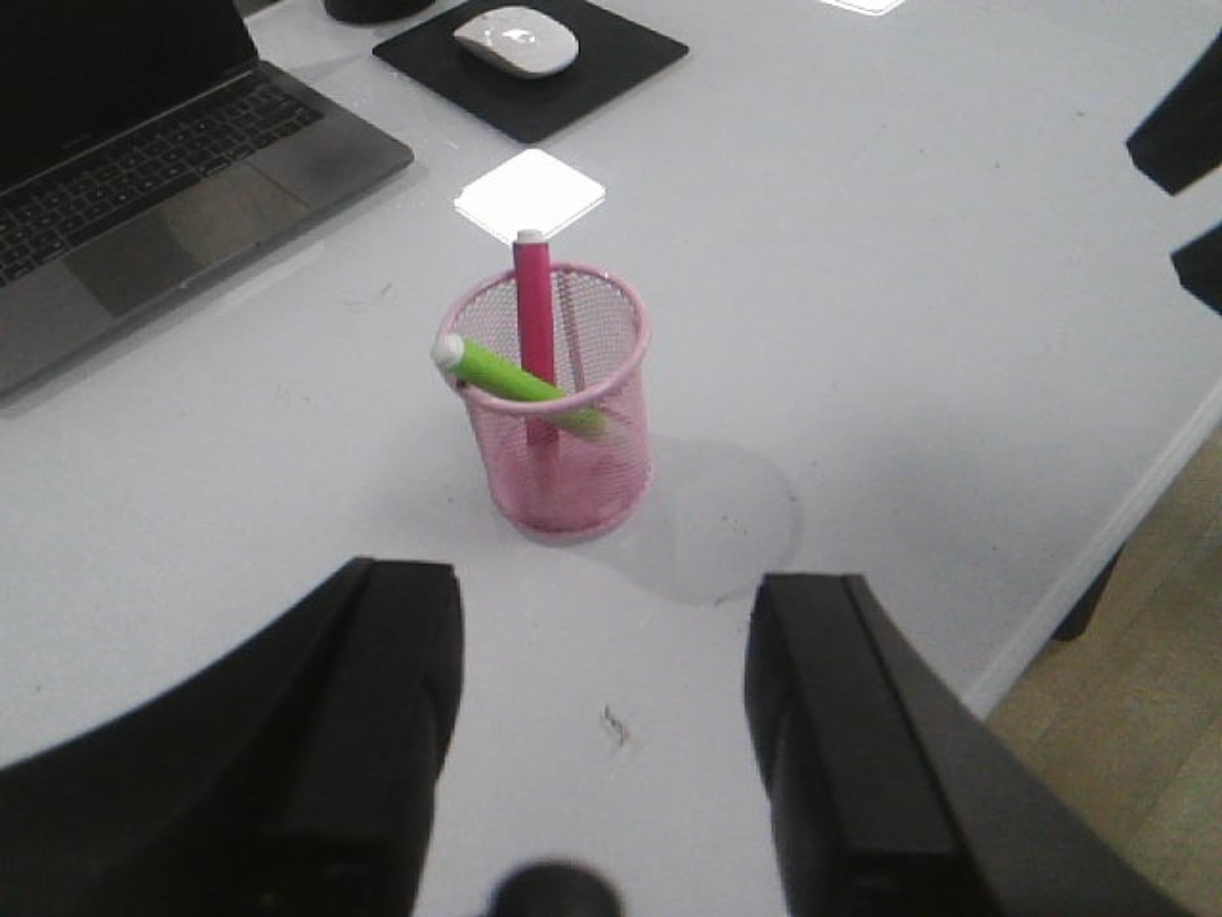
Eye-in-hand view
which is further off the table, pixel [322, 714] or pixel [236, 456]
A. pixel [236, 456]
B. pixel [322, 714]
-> B
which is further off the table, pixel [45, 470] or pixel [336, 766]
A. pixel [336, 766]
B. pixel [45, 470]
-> A
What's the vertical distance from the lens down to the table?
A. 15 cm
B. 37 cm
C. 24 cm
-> B
